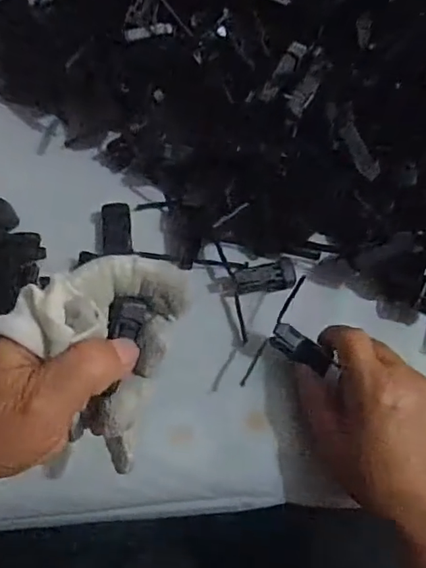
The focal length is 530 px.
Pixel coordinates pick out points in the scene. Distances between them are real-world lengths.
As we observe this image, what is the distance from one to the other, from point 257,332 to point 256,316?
0.50 inches

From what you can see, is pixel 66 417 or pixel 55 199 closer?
pixel 66 417

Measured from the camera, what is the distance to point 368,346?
1.024 ft

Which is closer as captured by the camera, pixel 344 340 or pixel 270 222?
pixel 344 340

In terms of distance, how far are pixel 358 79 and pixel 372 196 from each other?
0.241 ft

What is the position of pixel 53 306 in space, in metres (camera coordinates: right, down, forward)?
(-0.067, 0.011, 0.217)

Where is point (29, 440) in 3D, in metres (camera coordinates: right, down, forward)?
(-0.076, 0.066, 0.207)

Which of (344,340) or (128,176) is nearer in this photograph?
(344,340)

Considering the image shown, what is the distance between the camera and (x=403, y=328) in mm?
383

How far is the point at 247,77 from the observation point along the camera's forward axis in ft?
1.235

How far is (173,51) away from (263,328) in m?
0.200

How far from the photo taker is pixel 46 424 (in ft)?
0.679

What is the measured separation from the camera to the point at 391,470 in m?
0.283

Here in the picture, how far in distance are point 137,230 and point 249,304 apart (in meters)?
0.101

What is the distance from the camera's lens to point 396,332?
1.250ft

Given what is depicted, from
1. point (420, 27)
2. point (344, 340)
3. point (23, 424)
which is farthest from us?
point (420, 27)

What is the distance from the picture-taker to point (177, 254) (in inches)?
15.47

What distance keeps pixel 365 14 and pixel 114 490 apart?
341mm

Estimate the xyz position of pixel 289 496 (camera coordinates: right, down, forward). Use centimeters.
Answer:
(4.8, 13.7, 32.2)

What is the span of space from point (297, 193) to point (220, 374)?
0.451 feet

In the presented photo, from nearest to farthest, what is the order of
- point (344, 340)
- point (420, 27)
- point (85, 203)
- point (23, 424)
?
point (23, 424) → point (344, 340) → point (420, 27) → point (85, 203)

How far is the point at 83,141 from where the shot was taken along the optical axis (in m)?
0.431

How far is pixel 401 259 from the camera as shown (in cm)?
37.6
